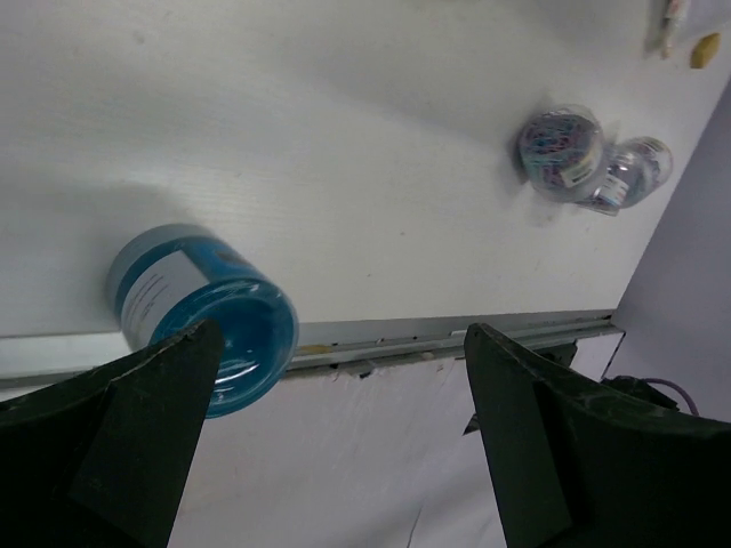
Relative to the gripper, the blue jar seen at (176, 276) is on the left.
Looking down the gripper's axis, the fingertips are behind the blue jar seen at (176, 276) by 27mm.
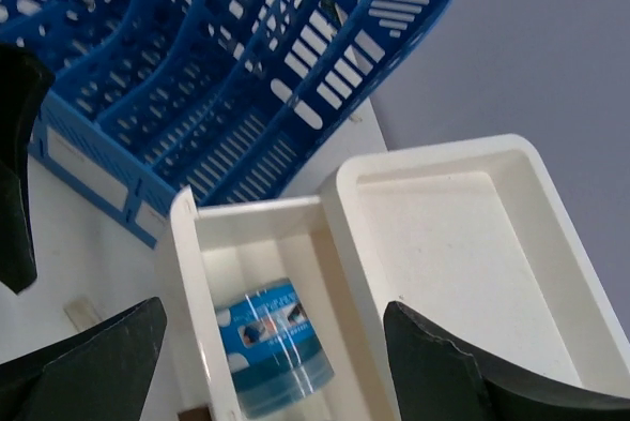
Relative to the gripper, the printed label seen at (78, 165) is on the left.
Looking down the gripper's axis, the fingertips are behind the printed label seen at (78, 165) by 238mm.
